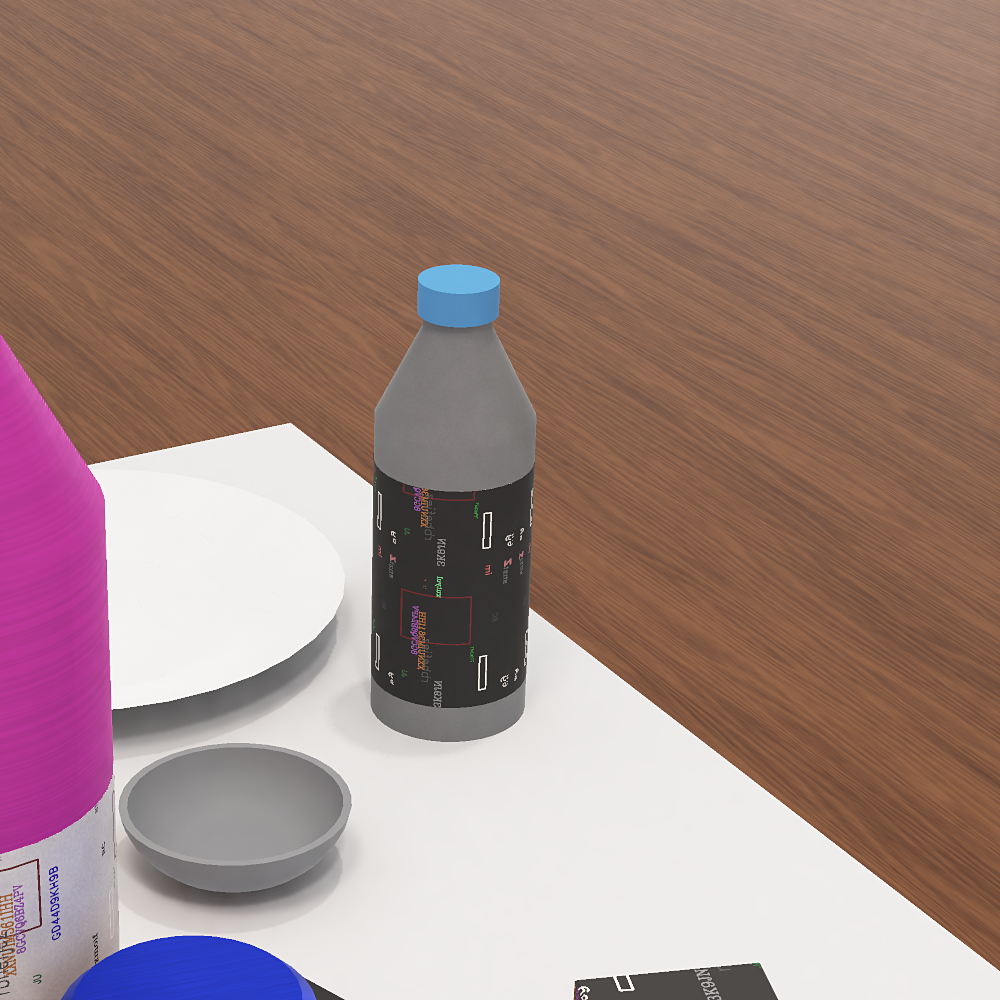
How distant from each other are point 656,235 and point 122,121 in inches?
37.82

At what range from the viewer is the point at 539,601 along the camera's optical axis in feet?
9.789

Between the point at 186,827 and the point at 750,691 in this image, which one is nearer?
the point at 186,827

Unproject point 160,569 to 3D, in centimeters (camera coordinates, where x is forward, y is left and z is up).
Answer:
(117.1, 14.4, -2.9)

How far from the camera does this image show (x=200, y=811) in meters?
0.993

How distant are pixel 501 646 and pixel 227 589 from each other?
158mm

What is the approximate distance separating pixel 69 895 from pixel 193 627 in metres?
0.414

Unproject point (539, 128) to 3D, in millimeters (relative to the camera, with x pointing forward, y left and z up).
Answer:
(4493, -64, 605)

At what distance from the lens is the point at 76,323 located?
366.6cm

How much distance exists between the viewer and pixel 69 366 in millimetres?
3532

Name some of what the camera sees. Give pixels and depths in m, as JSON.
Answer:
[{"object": "bowl", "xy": [235, 815], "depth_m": 0.995}]

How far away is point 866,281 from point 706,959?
119.70 inches

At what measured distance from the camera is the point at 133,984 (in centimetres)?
70.1

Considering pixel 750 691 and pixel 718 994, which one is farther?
pixel 750 691

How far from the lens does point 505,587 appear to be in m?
1.037

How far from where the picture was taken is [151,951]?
715 millimetres

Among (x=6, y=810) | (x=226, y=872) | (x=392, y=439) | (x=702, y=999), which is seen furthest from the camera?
(x=392, y=439)

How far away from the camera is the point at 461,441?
100.3 cm
